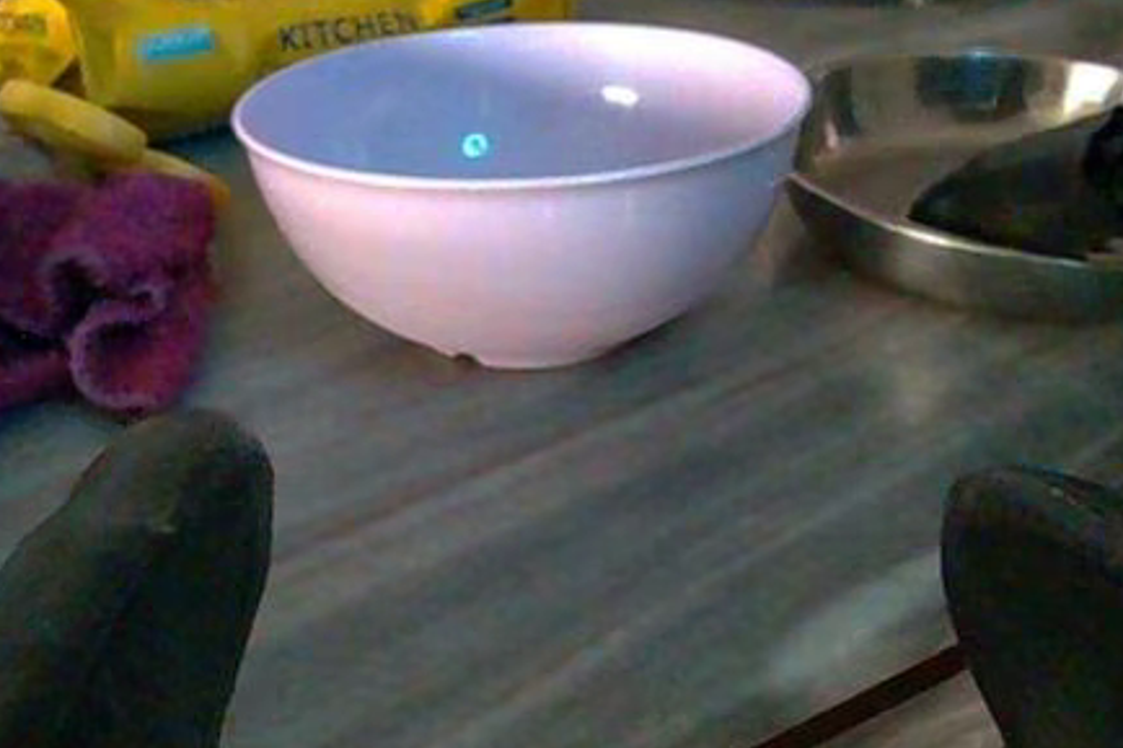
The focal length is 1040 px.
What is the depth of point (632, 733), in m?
0.161
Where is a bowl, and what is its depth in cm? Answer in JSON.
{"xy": [521, 161], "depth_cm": 30.8}
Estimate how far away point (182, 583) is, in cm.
7.5
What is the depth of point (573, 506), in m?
0.205
